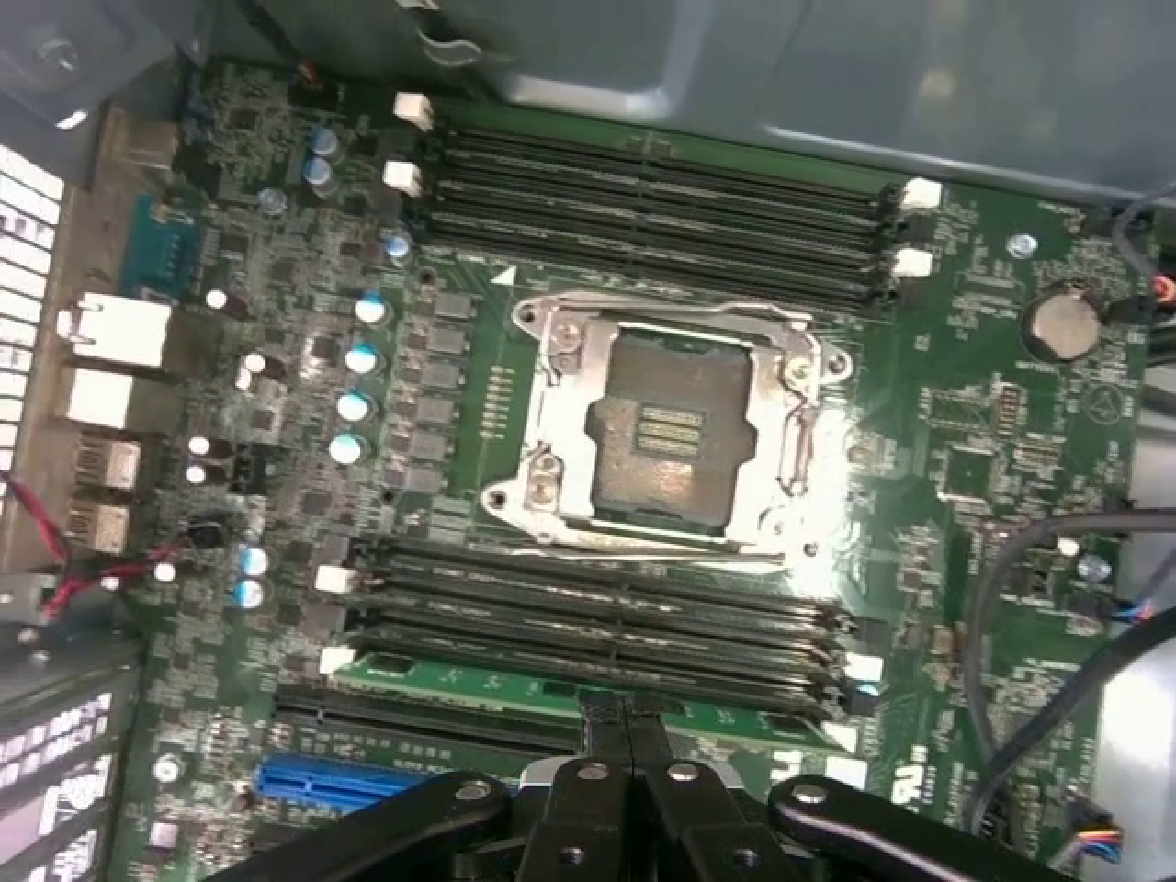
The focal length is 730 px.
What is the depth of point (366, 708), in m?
0.207
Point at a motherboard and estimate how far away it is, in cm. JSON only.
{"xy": [541, 405], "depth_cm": 21.6}
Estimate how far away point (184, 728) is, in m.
0.213
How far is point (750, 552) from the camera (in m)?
0.215
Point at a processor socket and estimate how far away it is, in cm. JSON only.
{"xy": [671, 440], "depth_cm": 21.6}
